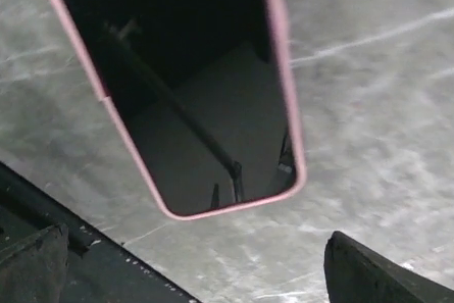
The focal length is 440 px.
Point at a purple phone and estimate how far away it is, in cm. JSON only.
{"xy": [167, 0], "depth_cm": 16.1}
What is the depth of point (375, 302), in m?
0.101
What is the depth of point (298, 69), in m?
0.194
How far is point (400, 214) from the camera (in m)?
0.270
